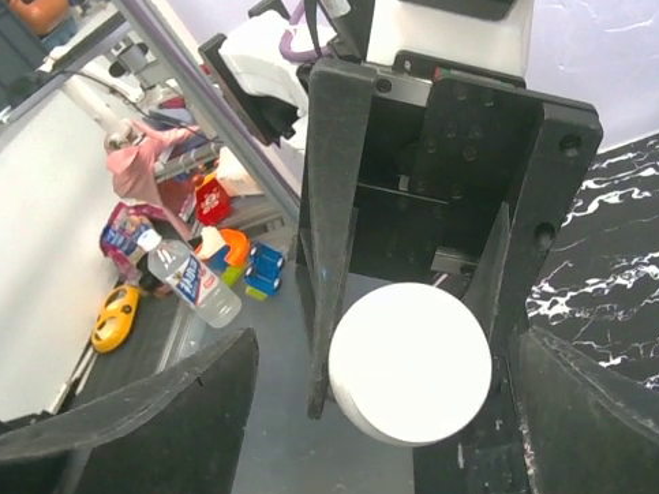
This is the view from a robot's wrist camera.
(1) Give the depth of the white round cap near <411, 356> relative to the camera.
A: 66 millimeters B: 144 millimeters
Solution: B
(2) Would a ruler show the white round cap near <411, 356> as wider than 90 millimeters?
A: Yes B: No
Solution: B
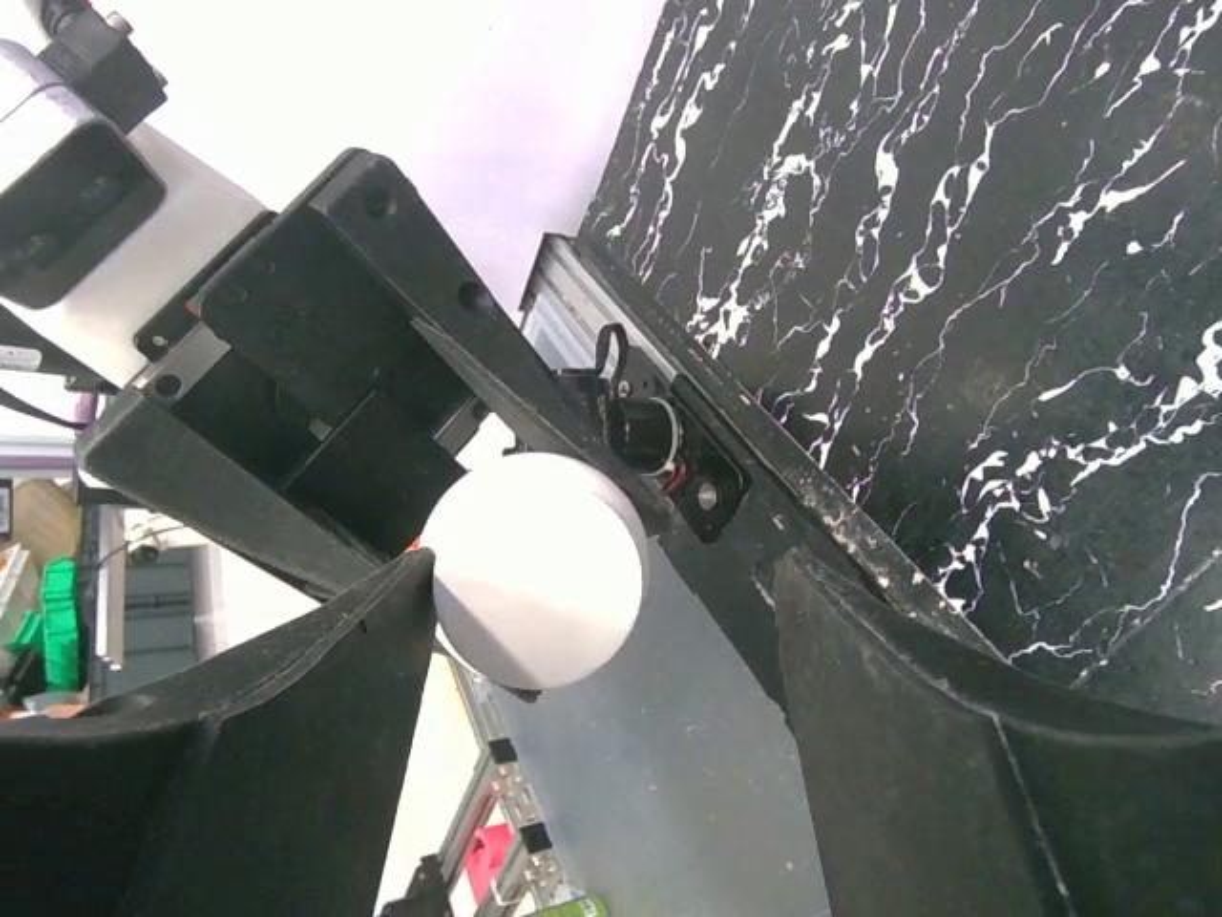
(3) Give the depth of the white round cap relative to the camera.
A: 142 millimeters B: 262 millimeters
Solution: A
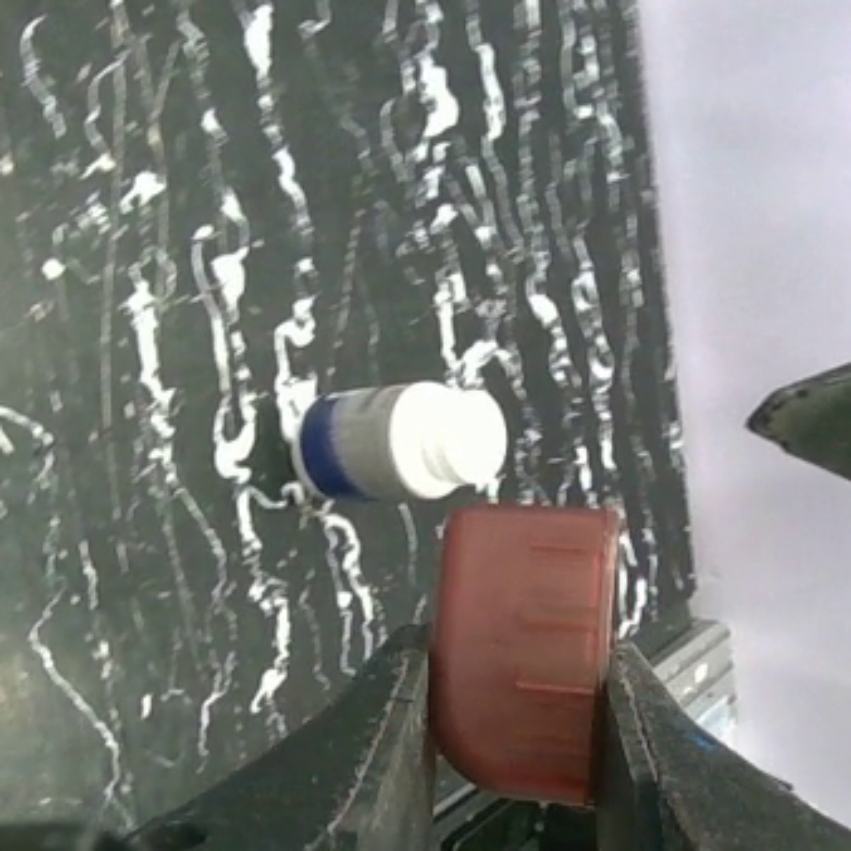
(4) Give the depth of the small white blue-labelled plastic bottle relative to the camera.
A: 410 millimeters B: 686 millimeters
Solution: A
